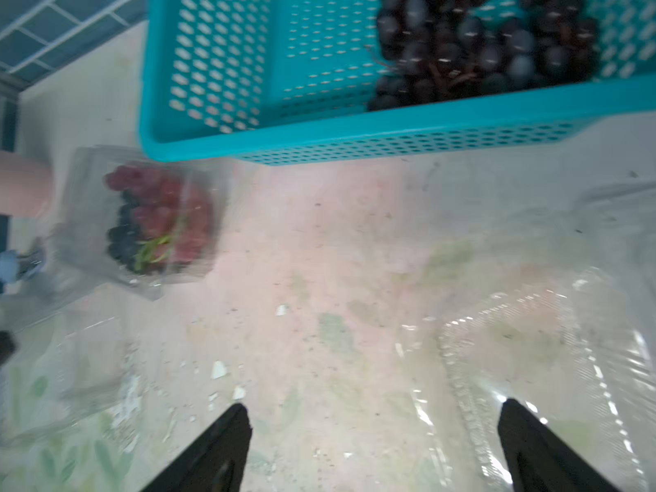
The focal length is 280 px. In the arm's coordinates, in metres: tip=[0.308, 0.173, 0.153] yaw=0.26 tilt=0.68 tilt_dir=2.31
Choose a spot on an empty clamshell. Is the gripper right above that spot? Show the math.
Empty clamshell: pixel (567, 361)
Where the gripper would land: (426, 340)
Gap right in the picture ~ 0.098 m
Gap up in the picture ~ -0.008 m
Picture right, in the arm's axes = (cos(yaw), sin(yaw)) = (cos(0.26), sin(0.26)) = (0.966, 0.257)
Picture up, in the arm's axes = (-sin(yaw), cos(yaw)) = (-0.257, 0.966)
Move = gap right * picture right + gap up * picture up = 0.098 * (0.966, 0.257) + (-0.008) * (-0.257, 0.966) = (0.097, 0.017) m
New position = tip + move = (0.308, 0.173) + (0.097, 0.017) = (0.405, 0.190) m
Length of the move = sqrt(0.097**2 + 0.017**2) = 0.098 m
Lined up (within 0.02 m)? 0.098 >= 0.02, so no
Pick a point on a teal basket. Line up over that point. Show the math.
Teal basket: pixel (354, 124)
Where the gripper would land: (426, 340)
Gap right in the picture ~ -0.025 m
Gap up in the picture ~ 0.129 m
Picture right, in the arm's axes = (cos(yaw), sin(yaw)) = (cos(0.26), sin(0.26)) = (0.966, 0.257)
Picture up, in the arm's axes = (-sin(yaw), cos(yaw)) = (-0.257, 0.966)
Move = gap right * picture right + gap up * picture up = -0.025 * (0.966, 0.257) + 0.129 * (-0.257, 0.966) = (-0.057, 0.118) m
New position = tip + move = (0.308, 0.173) + (-0.057, 0.118) = (0.251, 0.291) m
Length of the move = sqrt((-0.057)**2 + 0.118**2) = 0.131 m
Lined up already (within 0.02 m)? 0.131 >= 0.02, so no
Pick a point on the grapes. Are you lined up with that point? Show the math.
Grapes: pixel (481, 56)
Where the gripper would land: (426, 340)
Gap right in the picture ~ 0.048 m
Gap up in the picture ~ 0.190 m
Picture right, in the arm's axes = (cos(yaw), sin(yaw)) = (cos(0.26), sin(0.26)) = (0.966, 0.257)
Picture up, in the arm's axes = (-sin(yaw), cos(yaw)) = (-0.257, 0.966)
Move = gap right * picture right + gap up * picture up = 0.048 * (0.966, 0.257) + 0.190 * (-0.257, 0.966) = (-0.002, 0.196) m
New position = tip + move = (0.308, 0.173) + (-0.002, 0.196) = (0.306, 0.369) m
Length of the move = sqrt((-0.002)**2 + 0.196**2) = 0.196 m
Lined up (within 0.02 m)? 0.196 >= 0.02, so no
